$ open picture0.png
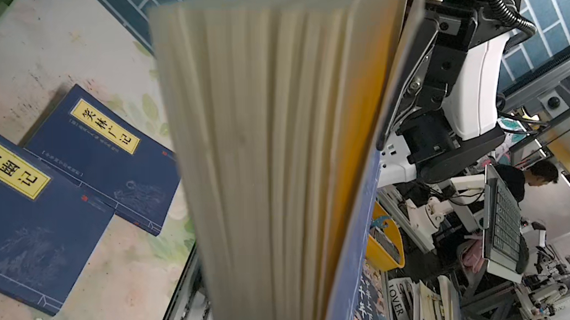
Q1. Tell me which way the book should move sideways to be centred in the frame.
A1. right

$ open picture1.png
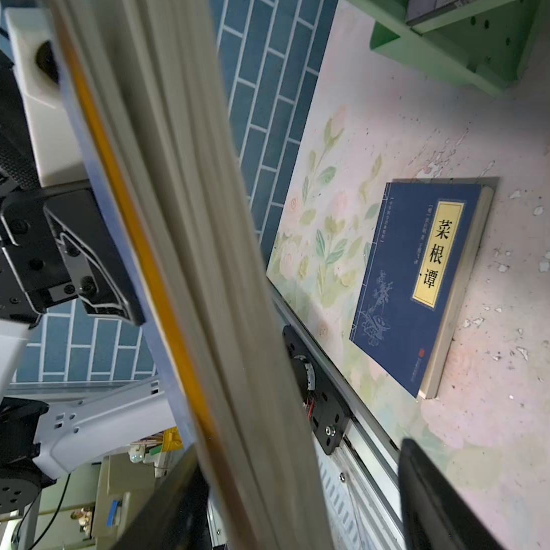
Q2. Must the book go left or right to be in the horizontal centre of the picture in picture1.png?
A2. left

